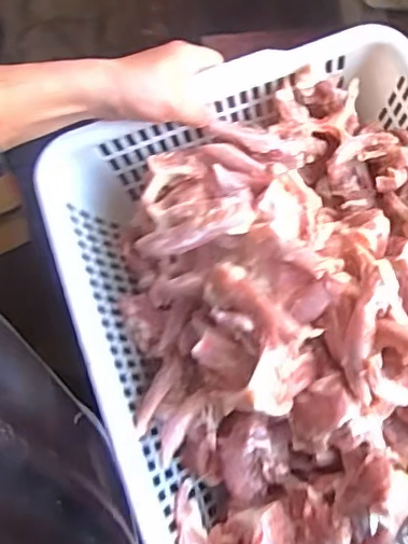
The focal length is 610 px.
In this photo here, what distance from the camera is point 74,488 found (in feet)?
1.241

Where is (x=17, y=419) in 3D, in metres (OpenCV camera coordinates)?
(-0.096, 0.077, 0.348)

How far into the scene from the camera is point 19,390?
0.363 meters

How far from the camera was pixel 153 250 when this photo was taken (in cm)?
54.3

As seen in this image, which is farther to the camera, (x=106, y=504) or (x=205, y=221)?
(x=205, y=221)

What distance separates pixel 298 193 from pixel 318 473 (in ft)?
0.846

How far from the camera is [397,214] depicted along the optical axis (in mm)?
571

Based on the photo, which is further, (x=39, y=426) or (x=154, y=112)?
(x=154, y=112)

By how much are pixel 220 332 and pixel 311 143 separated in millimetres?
228

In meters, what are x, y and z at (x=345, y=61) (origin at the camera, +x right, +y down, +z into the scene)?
(0.150, -0.224, 0.615)

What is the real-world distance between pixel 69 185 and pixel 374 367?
34.2 cm

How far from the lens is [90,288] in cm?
59.1

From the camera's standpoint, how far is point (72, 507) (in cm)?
37.0

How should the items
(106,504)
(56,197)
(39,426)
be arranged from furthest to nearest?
(56,197), (106,504), (39,426)

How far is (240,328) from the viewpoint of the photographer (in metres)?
0.513

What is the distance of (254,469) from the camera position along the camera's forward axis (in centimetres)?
57.7

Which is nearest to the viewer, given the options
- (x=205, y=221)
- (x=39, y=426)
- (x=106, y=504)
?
(x=39, y=426)

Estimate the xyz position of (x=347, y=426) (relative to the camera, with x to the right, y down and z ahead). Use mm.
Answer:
(116, 123, 485)

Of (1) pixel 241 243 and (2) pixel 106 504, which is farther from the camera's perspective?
(1) pixel 241 243

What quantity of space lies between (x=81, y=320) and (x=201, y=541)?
22.2cm

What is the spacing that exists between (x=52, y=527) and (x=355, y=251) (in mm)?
312

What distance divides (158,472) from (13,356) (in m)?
0.241

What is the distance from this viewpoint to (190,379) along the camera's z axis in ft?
1.967
